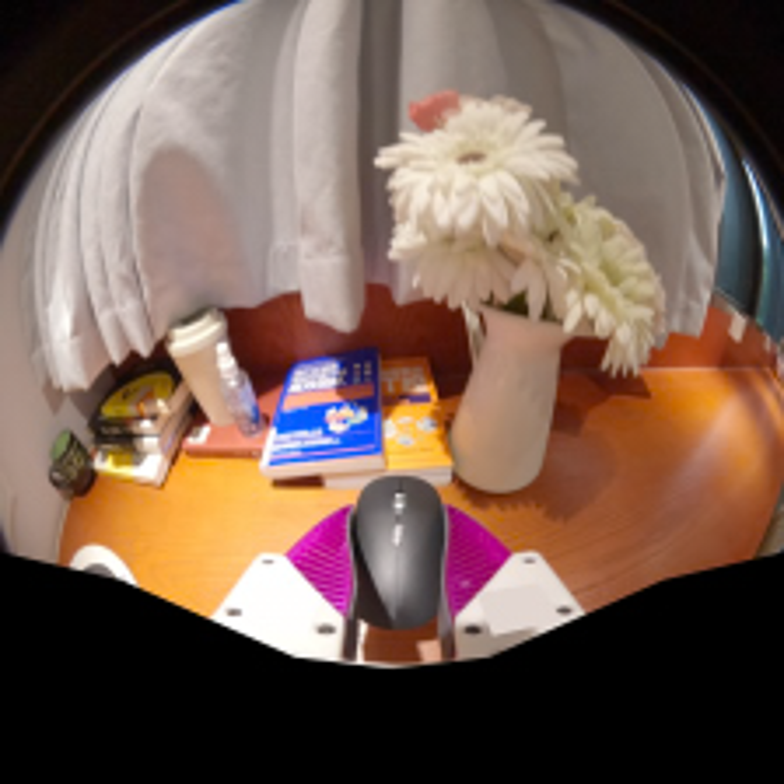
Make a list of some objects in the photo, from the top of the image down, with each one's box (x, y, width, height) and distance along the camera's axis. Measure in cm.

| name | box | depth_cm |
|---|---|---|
| white flower | [374, 98, 204, 150] | 11.9 |
| white flower | [553, 196, 112, 178] | 15.1 |
| white flower | [388, 224, 126, 84] | 18.9 |
| white flower | [500, 234, 70, 88] | 14.9 |
| white vase | [452, 308, 118, 186] | 29.0 |
| white paper cup | [164, 308, 70, 119] | 30.7 |
| clear spray bottle | [217, 340, 49, 98] | 34.3 |
| blue book | [259, 346, 126, 134] | 36.7 |
| orange book | [322, 357, 130, 133] | 38.7 |
| red book | [182, 413, 88, 45] | 38.3 |

